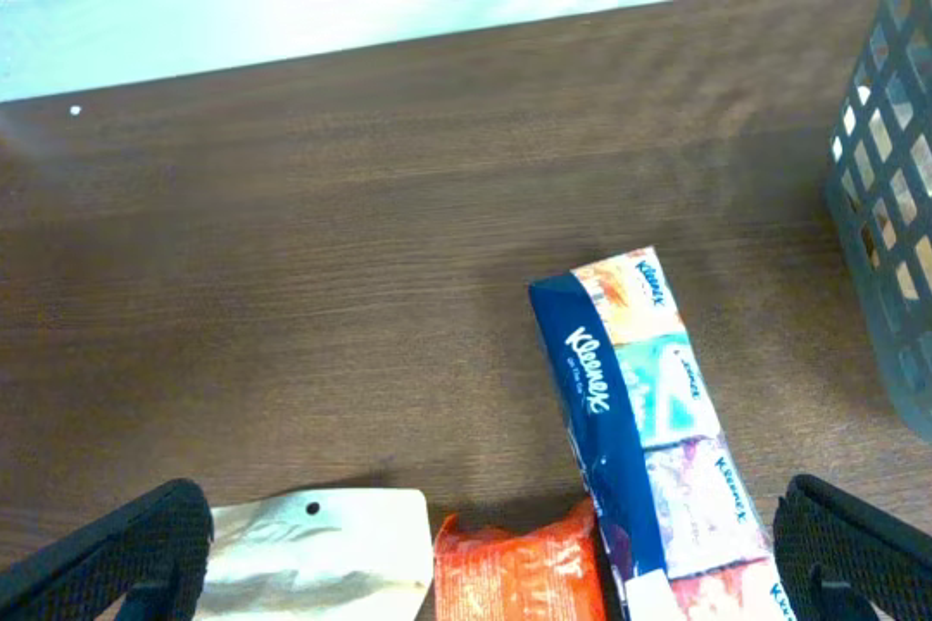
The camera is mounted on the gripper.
Operator: How much do the fingers need to go left or right to get in line with the glossy tissue pack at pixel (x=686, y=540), in m?
Robot: Right: 0.077 m.
Operator: Along the approach direction, how far is the glossy tissue pack past the fingertips, in m?
Robot: 0.103 m.
